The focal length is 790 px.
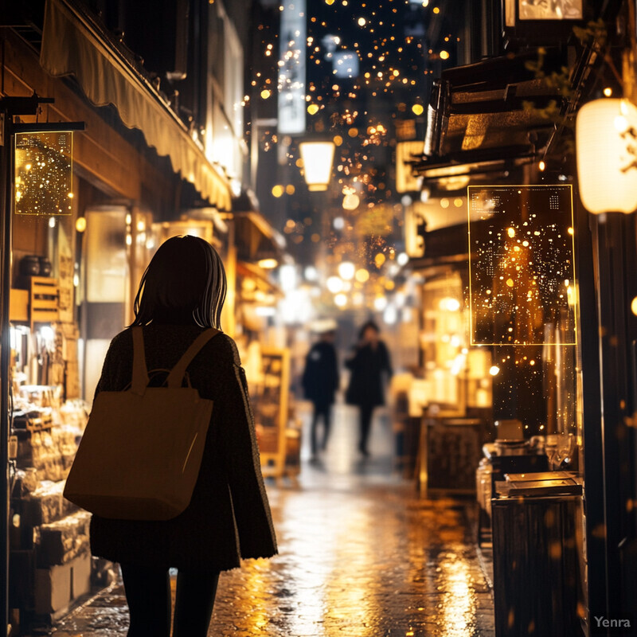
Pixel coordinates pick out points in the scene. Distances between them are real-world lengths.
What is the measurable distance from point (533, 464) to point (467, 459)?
183 inches

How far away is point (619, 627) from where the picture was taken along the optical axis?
4.56 meters

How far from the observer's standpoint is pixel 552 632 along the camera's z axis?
5.10m

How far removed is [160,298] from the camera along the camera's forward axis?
339cm

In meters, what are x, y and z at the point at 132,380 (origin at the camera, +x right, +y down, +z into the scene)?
(-0.76, 0.25, 3.24)

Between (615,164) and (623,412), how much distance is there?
4.86ft

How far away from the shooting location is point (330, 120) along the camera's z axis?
9.15 metres

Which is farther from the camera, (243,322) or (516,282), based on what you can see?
(243,322)

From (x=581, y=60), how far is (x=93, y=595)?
220 inches

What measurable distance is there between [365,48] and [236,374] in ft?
16.9

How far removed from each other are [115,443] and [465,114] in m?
4.04

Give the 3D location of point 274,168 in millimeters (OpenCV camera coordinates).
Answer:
(-1280, -4348, 22828)

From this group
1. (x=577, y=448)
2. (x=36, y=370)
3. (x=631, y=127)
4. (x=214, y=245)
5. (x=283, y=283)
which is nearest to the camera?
(x=631, y=127)

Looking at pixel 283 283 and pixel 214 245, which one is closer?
pixel 214 245

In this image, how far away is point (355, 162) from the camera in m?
10.5

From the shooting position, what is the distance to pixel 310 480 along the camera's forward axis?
12.7 m

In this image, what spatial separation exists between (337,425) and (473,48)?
55.6 ft

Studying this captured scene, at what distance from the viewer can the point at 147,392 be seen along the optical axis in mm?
3197

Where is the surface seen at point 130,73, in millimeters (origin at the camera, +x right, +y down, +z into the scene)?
(-1488, -1935, 6227)

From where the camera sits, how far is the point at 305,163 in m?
10.1

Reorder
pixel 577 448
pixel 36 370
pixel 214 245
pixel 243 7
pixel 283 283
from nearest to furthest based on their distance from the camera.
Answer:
pixel 577 448, pixel 36 370, pixel 214 245, pixel 243 7, pixel 283 283

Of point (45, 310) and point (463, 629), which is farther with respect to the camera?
point (45, 310)

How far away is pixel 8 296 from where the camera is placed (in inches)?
208
